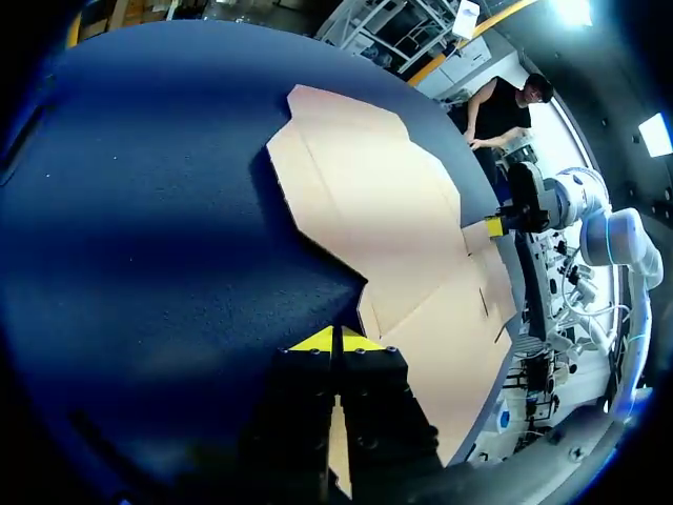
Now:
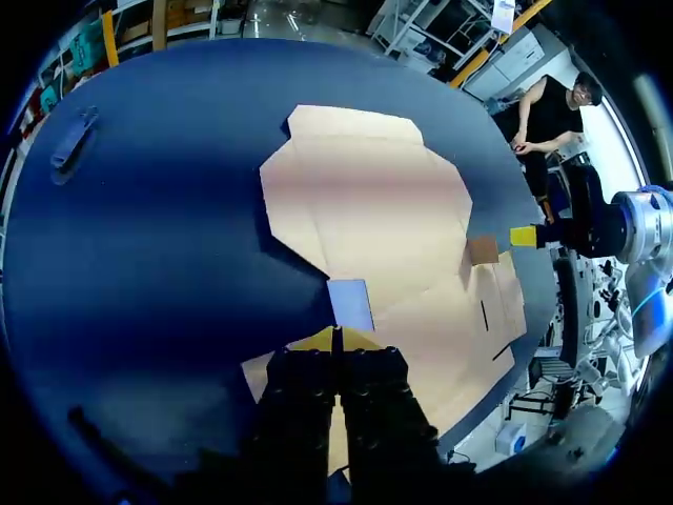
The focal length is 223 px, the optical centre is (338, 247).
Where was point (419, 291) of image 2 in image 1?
[437, 284]
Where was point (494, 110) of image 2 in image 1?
[445, 110]
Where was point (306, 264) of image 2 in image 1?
[336, 267]
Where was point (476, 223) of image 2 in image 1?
[465, 213]
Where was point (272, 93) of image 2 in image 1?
[262, 70]
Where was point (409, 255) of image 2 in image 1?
[424, 247]
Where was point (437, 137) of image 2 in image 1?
[418, 131]
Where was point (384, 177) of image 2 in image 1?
[388, 167]
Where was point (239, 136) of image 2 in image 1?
[229, 110]
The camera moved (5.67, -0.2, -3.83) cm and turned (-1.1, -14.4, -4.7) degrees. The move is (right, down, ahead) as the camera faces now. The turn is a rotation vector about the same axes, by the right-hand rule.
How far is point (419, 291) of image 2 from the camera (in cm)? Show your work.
Same point in image 1: (437, 284)
Lens distortion: too large to triangulate
Depth ≈ 20.1 cm
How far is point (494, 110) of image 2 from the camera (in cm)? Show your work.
Same point in image 1: (445, 110)
Lens distortion: too large to triangulate
Depth ≈ 224.0 cm
